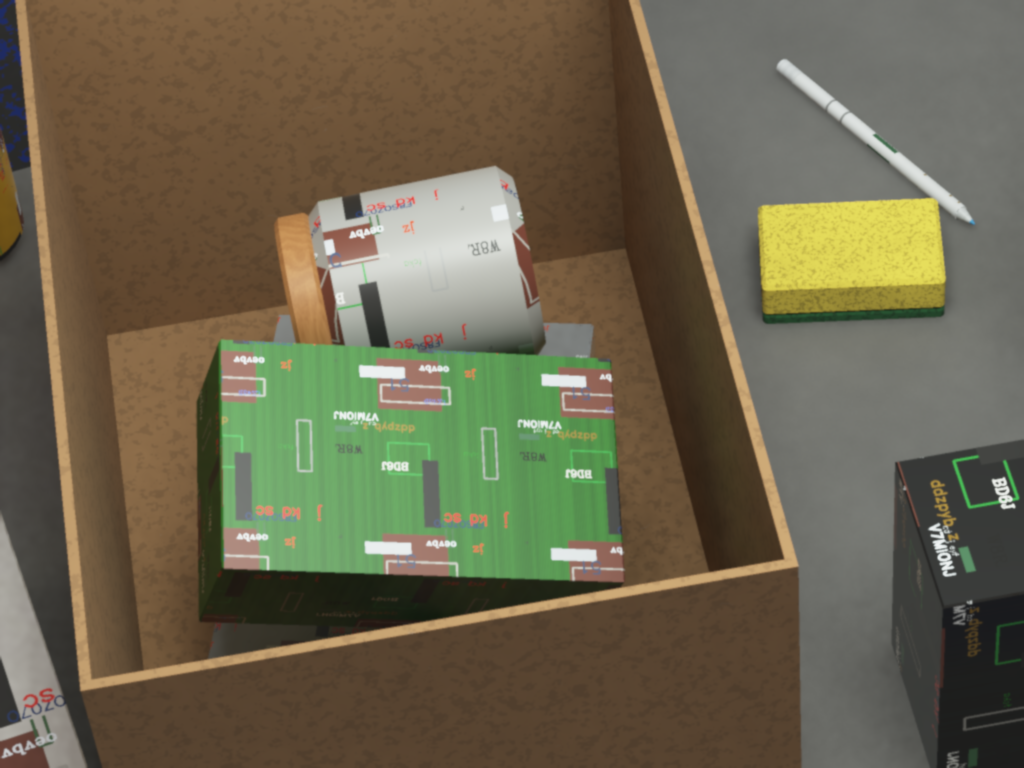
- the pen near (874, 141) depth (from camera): 5.4 ft
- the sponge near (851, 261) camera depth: 5.2 ft
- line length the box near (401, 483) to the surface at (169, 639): 0.6 ft
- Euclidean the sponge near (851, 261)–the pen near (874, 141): 0.3 ft
